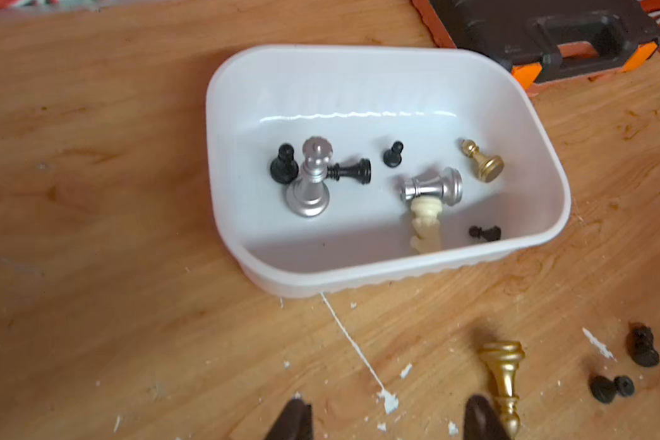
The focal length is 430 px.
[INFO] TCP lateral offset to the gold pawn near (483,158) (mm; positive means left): -85
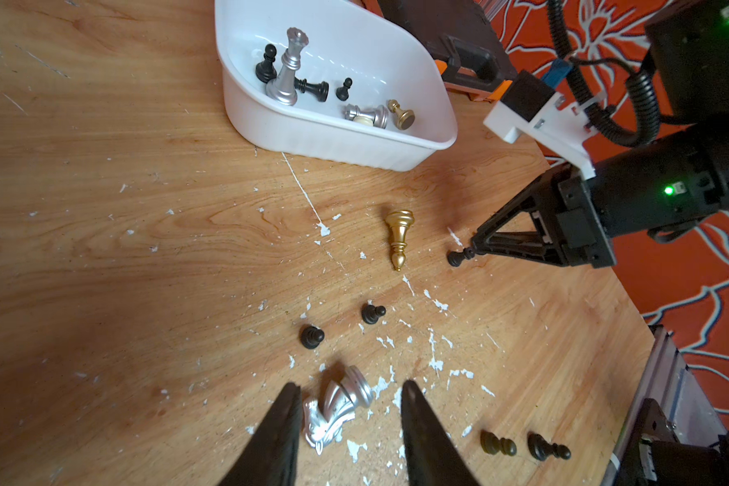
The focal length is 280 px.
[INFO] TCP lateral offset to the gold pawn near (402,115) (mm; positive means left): -67
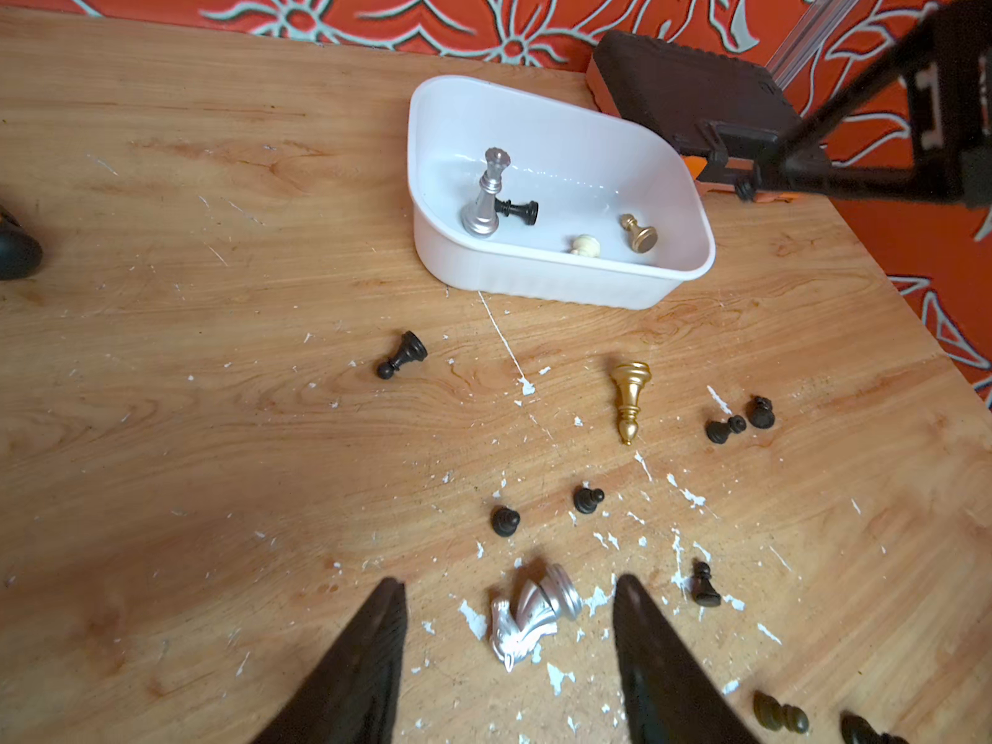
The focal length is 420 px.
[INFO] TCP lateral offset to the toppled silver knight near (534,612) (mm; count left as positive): -15
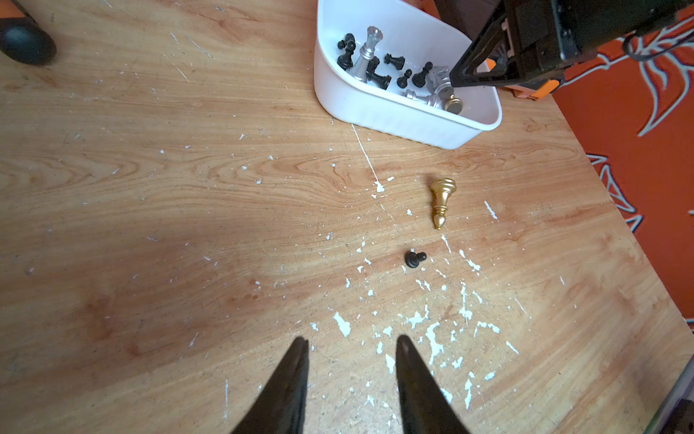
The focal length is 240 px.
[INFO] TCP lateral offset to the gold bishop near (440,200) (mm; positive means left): -106
